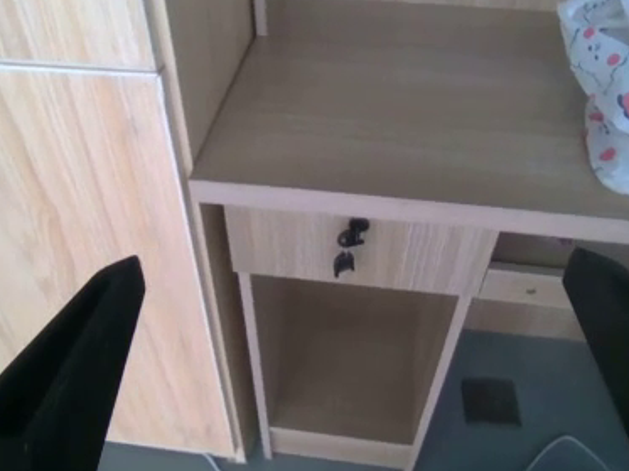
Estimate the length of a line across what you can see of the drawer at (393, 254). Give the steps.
Real size ≈ 28.8 cm
Opposite edges: (230, 240), (486, 263)
Size in pixels = sqrt((486 - 230)^2 + (263 - 240)^2) = 257 px
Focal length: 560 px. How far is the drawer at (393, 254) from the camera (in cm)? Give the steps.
Distance = focal length * real size / size in pixels = 560 * 28.8 / 257 = 62.8 cm
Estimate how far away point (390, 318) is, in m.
1.155
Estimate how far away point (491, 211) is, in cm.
54.5
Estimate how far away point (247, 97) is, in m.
0.665
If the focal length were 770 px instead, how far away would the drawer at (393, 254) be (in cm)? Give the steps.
Distance = focal length * real size / size in pixels = 770 * 28.8 / 257 = 86.3 cm
